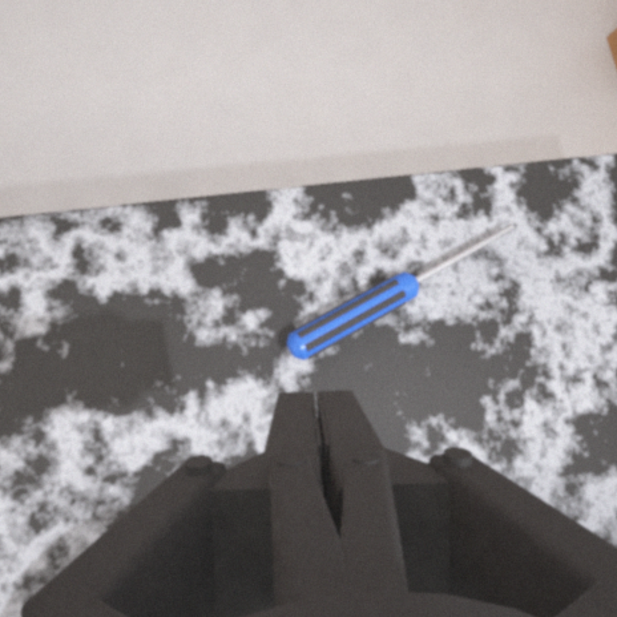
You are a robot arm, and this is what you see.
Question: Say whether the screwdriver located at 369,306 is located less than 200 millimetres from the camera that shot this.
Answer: No.

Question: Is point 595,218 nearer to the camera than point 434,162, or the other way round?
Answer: Point 595,218.

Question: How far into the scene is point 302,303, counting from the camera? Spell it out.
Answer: Two hundred forty-five millimetres.

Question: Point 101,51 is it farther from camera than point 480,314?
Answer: Yes.

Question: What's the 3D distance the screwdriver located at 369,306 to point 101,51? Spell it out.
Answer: Nine hundred ninety-seven millimetres.

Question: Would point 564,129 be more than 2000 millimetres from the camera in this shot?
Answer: No.

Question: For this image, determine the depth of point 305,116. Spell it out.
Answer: One thousand forty-nine millimetres.

